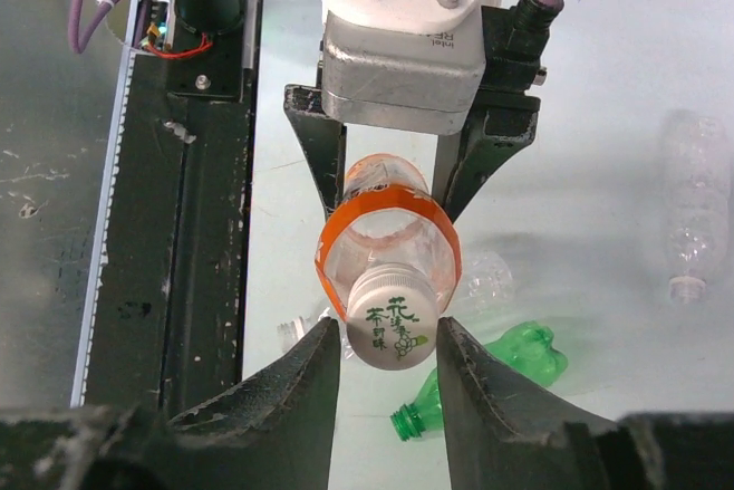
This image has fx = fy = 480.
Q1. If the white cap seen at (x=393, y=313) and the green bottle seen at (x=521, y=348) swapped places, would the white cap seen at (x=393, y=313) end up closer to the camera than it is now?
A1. no

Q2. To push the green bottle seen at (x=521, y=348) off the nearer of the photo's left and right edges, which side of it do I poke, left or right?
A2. left

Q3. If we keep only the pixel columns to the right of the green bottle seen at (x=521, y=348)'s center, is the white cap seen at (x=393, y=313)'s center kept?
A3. no

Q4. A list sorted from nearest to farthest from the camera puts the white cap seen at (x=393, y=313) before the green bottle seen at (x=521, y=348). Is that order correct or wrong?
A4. correct

